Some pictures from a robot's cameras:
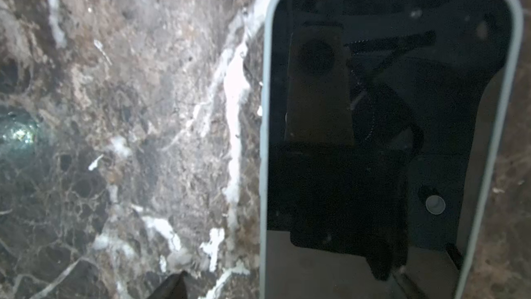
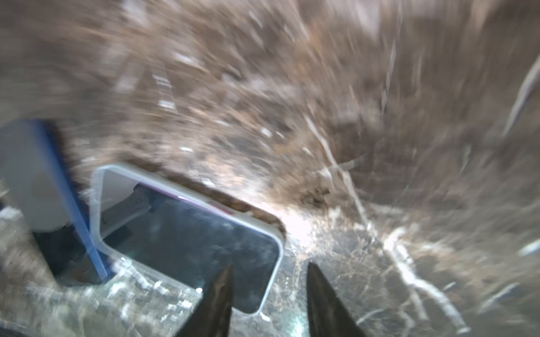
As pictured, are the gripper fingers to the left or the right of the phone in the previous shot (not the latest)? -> left
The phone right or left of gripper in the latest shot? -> left
